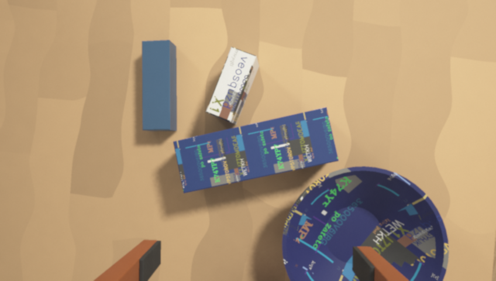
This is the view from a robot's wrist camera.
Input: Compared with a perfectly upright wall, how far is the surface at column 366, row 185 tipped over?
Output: 43°.
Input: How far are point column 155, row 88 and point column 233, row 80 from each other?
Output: 75 mm.
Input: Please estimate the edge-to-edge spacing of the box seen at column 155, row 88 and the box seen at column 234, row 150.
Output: 14 mm.
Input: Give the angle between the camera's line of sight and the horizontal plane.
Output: 84°.
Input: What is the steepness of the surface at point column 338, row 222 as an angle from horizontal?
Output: 0°.
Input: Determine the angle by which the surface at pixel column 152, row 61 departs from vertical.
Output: 90°.
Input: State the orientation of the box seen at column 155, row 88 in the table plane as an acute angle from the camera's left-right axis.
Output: 89°.
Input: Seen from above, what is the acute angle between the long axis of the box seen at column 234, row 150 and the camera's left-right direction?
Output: 12°.
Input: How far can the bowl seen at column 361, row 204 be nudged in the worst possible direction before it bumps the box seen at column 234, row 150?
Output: 7 mm.
